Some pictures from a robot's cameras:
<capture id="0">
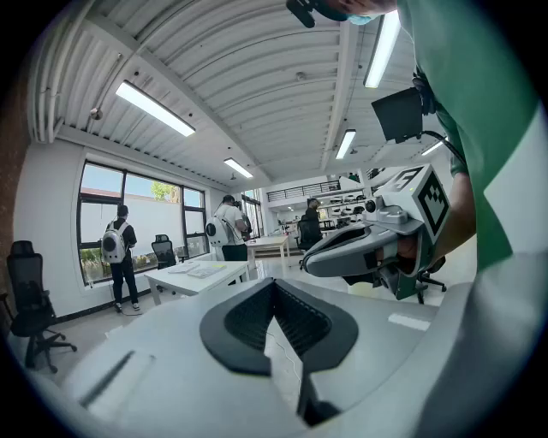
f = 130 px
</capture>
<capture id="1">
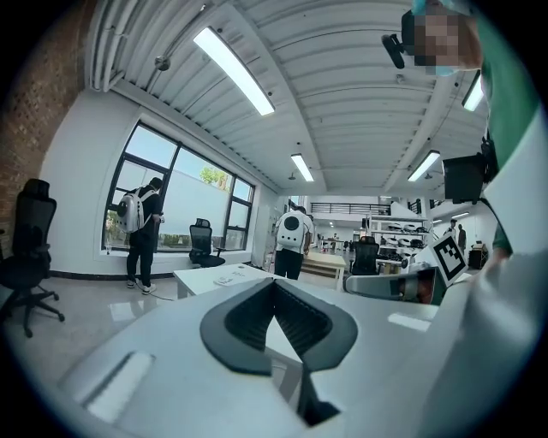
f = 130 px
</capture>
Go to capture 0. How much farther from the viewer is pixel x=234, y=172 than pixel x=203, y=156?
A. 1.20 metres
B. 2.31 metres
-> A
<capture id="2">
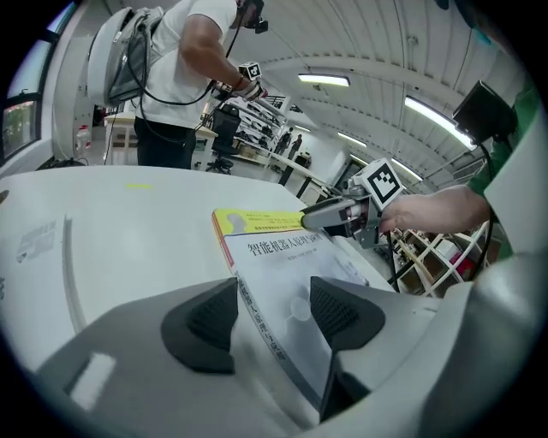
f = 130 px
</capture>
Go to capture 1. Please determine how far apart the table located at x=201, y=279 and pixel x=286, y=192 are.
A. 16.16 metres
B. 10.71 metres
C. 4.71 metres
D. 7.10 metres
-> C
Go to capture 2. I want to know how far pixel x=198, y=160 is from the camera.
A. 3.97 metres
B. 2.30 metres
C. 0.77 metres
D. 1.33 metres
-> B
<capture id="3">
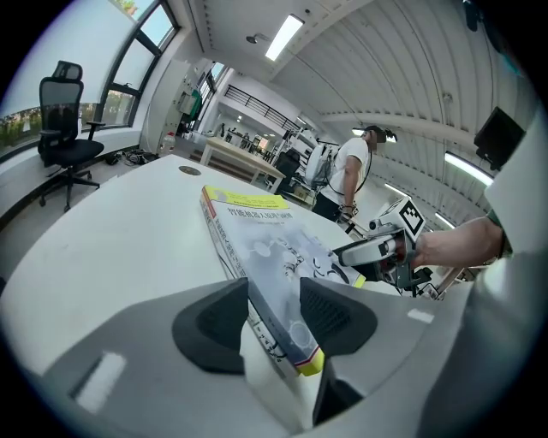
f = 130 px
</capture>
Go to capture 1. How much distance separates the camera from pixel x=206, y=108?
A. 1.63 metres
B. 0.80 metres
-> A
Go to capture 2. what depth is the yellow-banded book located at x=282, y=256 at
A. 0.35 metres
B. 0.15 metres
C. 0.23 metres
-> B
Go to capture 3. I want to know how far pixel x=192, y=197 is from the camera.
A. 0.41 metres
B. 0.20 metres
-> B
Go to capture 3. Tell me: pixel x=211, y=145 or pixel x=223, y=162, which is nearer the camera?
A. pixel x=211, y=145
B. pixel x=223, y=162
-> A
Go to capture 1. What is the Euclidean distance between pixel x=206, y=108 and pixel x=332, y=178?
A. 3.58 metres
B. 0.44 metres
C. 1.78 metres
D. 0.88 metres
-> A
